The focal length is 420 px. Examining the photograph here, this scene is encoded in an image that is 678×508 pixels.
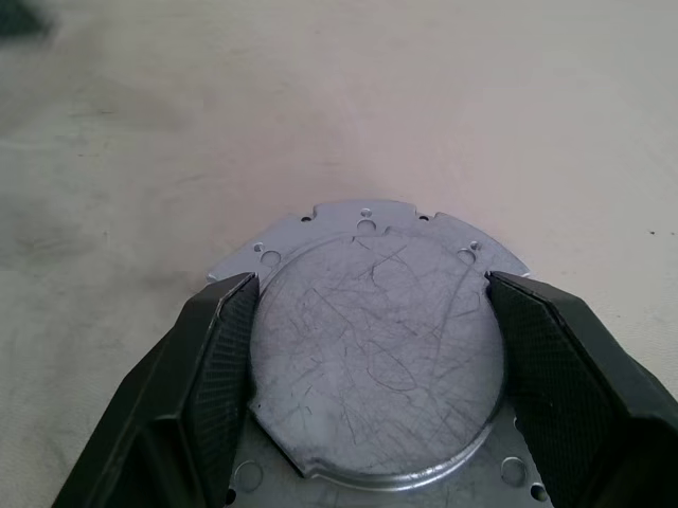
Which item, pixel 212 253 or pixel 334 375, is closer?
pixel 334 375

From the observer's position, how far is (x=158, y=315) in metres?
0.137

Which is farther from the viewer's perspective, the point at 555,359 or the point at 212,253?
the point at 212,253

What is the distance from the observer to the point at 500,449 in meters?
0.080

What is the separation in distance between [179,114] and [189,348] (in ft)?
0.519

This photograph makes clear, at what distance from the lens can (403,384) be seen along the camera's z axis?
0.269ft

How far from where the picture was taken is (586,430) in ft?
0.201

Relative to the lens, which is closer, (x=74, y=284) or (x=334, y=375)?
(x=334, y=375)

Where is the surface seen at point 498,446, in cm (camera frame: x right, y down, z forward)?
(3.2, 3.7, 8.0)

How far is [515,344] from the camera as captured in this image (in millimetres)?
84

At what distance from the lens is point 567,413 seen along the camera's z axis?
65 mm

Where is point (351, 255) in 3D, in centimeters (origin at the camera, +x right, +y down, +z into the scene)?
(0.4, 0.0, 10.2)

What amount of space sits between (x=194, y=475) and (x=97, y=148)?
16.5 centimetres

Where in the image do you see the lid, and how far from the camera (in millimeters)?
(375, 348), 87 millimeters

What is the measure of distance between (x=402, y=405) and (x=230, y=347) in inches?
1.35

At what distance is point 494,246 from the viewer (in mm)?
110

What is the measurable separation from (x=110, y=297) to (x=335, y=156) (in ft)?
0.338

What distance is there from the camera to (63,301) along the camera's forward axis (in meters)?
0.140
